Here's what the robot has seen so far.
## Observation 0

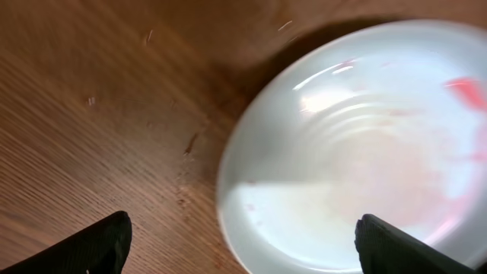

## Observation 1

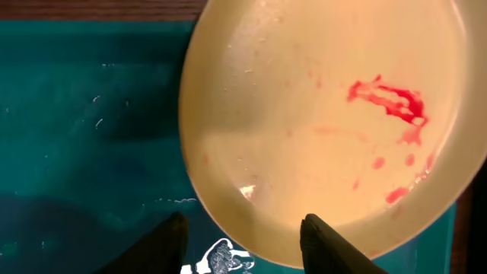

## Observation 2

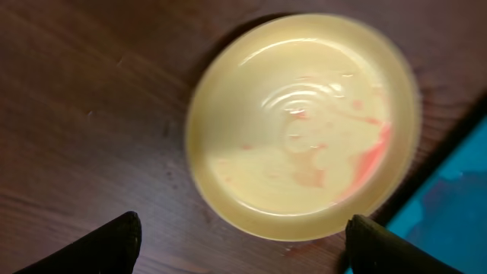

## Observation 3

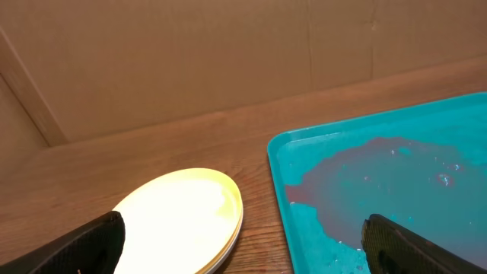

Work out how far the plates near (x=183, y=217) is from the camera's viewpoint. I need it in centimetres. 32.4 centimeters
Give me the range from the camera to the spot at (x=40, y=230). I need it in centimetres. 36.9 centimeters
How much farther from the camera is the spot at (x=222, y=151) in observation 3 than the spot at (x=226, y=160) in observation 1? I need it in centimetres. 33.0 centimeters
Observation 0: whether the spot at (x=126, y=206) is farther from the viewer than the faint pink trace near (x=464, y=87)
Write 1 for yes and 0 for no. 1
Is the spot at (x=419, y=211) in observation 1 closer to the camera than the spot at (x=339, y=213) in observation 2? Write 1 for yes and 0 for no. 1
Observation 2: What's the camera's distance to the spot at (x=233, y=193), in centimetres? 21.2 centimeters
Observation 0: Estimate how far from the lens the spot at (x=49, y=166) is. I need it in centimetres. 15.3 centimeters
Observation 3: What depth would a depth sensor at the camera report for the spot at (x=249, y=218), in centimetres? 30.8 centimeters
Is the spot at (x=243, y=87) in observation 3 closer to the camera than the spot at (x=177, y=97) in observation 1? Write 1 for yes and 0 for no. 0
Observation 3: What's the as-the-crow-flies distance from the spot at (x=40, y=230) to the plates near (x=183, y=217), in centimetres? 23.4 centimeters
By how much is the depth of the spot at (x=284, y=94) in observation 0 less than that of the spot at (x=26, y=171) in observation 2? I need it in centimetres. 5.7 centimeters
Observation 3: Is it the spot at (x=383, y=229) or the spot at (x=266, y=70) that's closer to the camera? the spot at (x=383, y=229)
